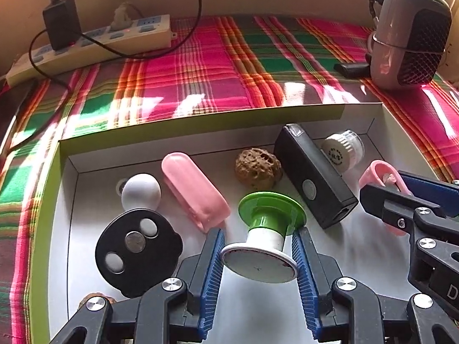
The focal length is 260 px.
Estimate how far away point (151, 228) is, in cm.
12.3
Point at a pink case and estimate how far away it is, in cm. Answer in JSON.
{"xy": [195, 193], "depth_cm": 13.3}
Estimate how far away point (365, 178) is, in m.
0.15
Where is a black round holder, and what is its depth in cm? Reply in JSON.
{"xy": [137, 252], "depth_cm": 10.8}
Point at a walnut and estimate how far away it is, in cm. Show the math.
Position in the image: (258, 169)
Opposite edges: (237, 158), (279, 180)
Size in pixels = sqrt((279 - 237)^2 + (180 - 158)^2) = 47 px
True size ≈ 2.8 cm
Distance from the camera = focal length * true size / size in pixels = 260 * 2.8 / 47 = 15.5 cm
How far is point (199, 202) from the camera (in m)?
0.13
